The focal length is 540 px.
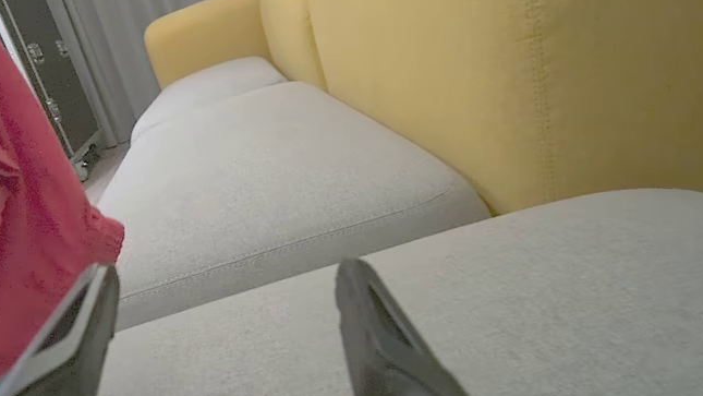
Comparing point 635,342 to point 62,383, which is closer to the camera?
point 62,383

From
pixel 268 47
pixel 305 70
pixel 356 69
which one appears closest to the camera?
pixel 356 69

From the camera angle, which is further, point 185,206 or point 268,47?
point 268,47

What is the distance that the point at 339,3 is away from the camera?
3.903ft

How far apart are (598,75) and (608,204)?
0.15m

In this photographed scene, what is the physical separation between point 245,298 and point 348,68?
894 millimetres

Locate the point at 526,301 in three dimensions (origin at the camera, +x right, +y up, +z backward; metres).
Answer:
(0.102, -0.062, -0.348)

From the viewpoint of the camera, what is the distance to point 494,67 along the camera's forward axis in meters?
0.61

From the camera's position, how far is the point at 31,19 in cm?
256.0

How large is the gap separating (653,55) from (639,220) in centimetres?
21.3

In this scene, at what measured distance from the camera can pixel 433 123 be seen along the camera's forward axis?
80.0 centimetres

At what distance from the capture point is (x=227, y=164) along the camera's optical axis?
0.83 m

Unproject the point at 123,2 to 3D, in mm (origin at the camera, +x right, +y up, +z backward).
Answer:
(-1423, 1251, -3252)

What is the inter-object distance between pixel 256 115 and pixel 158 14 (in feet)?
8.58

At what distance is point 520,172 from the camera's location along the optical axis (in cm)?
63.4

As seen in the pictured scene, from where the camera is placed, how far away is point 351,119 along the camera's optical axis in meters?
0.97

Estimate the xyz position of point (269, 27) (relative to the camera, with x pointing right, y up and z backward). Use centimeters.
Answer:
(-36.4, 75.6, -241.9)

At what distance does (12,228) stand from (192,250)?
0.39 m

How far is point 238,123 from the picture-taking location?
43.35 inches

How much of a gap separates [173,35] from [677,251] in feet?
8.65

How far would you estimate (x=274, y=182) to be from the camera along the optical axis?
70.6cm

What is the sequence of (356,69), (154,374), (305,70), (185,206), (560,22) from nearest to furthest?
(154,374) < (560,22) < (185,206) < (356,69) < (305,70)

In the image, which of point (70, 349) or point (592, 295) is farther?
point (592, 295)
